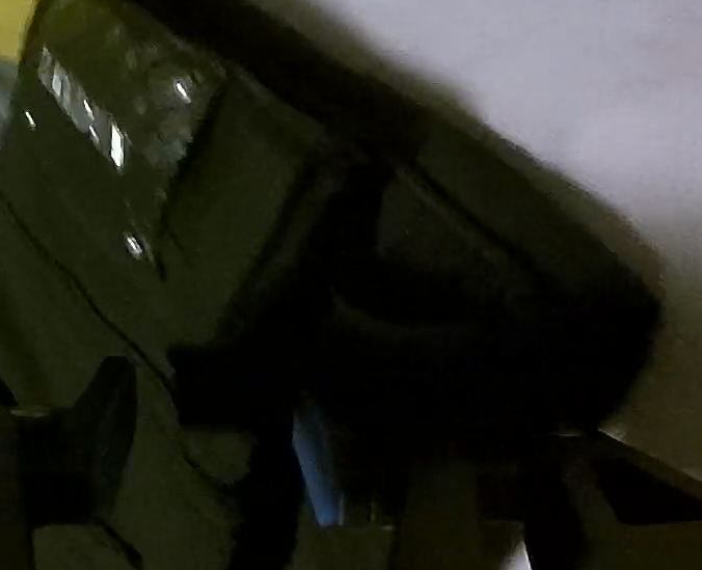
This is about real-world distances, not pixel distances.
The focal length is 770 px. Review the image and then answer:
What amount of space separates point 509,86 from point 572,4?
0.02 meters

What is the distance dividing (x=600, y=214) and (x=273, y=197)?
0.06 metres

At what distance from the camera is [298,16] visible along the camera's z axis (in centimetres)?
20.5

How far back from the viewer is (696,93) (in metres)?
0.11

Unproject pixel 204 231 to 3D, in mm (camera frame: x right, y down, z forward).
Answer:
(-25, -9, 127)

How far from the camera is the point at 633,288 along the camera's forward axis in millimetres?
111

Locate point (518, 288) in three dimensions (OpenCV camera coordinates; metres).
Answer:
(0.024, 0.001, 0.107)

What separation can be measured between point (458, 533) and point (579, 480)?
1.8 centimetres

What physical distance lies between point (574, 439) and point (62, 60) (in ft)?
0.41

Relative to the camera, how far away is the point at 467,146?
0.453 feet

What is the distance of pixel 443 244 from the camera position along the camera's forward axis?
11.6 centimetres

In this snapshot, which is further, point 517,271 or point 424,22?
point 424,22

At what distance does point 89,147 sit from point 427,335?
0.08 metres

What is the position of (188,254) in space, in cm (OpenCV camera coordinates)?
(-2.8, -0.5, 13.0)

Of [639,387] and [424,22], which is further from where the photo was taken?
[424,22]

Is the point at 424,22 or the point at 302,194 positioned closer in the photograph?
the point at 302,194

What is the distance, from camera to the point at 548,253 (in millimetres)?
113

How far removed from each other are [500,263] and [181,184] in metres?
0.06

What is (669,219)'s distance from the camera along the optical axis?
4.63 inches

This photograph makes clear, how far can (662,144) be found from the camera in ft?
0.39

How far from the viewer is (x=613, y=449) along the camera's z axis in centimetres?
9.1
